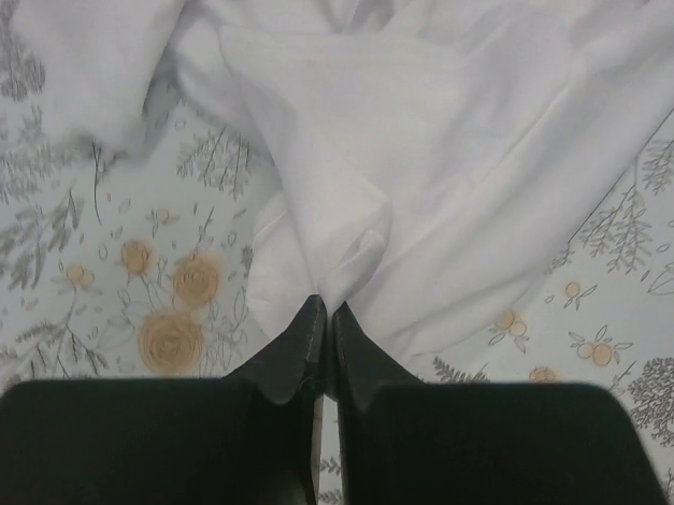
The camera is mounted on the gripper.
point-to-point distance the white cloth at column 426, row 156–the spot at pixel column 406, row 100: 33 millimetres
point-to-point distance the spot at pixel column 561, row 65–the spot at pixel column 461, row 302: 132 millimetres
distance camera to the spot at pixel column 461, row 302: 220 millimetres
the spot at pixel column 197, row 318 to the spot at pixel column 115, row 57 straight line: 153 millimetres
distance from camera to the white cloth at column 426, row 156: 213 millimetres
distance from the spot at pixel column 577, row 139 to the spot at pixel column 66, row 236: 297 millimetres
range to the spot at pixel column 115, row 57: 228 millimetres
